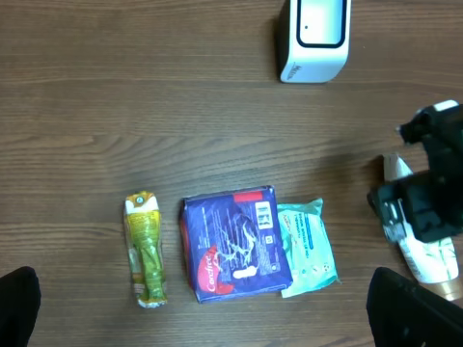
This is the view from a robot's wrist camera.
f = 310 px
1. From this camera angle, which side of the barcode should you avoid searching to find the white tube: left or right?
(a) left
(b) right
(a)
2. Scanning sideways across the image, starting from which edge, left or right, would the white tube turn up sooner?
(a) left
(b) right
(b)
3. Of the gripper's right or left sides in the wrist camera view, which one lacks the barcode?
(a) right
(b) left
(b)
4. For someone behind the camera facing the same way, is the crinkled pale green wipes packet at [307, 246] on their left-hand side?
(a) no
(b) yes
(a)
